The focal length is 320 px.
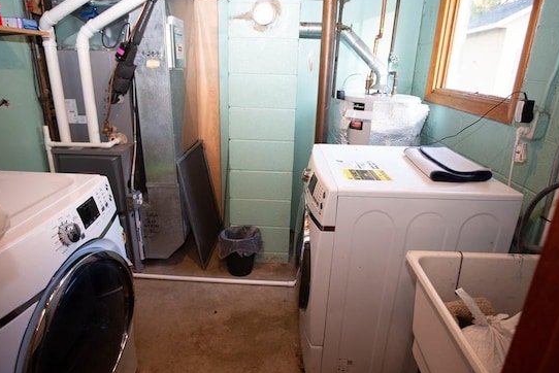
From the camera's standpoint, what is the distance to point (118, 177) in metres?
1.97

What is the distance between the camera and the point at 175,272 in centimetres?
234

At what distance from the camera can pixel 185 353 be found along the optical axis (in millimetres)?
1701

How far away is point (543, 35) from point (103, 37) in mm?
2324

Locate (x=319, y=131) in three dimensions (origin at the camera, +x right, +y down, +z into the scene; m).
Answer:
(0.29, -0.40, 2.33)

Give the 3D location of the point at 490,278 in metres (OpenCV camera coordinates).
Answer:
(0.67, 0.29, 1.03)

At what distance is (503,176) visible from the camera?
4.80 feet

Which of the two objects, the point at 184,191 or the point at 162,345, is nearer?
the point at 162,345

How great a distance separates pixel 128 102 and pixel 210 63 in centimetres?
71

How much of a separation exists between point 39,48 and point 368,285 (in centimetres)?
224

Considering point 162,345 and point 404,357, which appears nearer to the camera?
point 404,357

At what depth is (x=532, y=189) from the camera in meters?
1.30

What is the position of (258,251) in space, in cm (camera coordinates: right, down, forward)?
(-16, 48, 236)

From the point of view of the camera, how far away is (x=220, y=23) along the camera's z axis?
2.33m

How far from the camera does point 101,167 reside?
6.37 ft

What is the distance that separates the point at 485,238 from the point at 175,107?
6.01 feet

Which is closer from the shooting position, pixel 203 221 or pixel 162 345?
pixel 162 345

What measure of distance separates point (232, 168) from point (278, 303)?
1004 mm

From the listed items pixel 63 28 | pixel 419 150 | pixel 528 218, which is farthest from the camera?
pixel 63 28

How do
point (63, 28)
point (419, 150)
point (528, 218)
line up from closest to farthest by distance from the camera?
point (528, 218)
point (419, 150)
point (63, 28)

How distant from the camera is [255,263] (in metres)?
2.50

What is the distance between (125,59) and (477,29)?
2148 mm

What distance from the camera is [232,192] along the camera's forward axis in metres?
2.43
